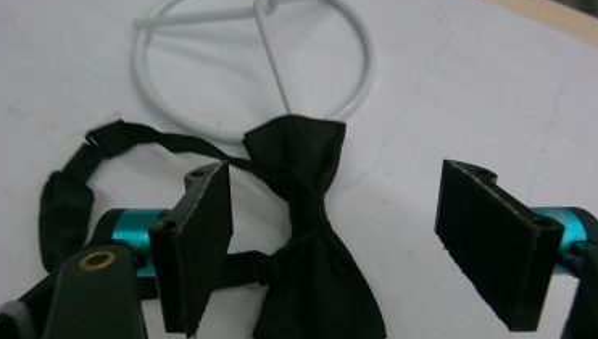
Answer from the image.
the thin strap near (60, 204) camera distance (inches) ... 5.3
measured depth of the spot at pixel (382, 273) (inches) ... 5.7
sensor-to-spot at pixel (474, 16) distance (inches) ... 9.1
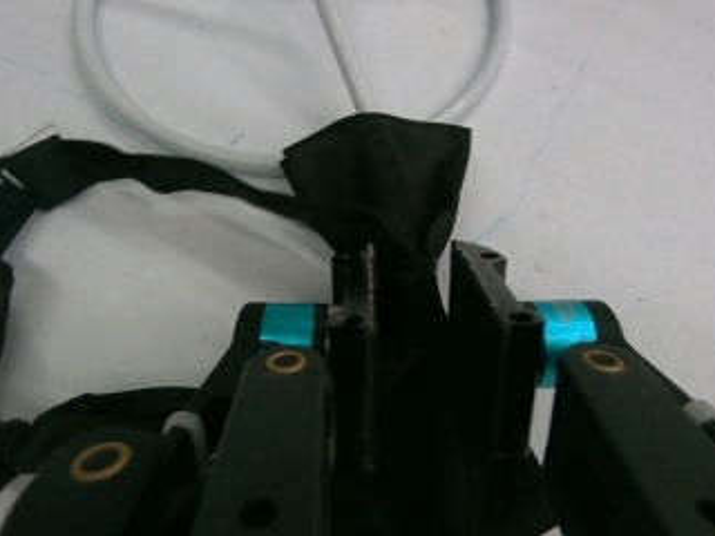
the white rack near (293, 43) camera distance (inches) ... 5.9
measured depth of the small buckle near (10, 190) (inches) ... 4.6
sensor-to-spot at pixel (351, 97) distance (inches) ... 5.6
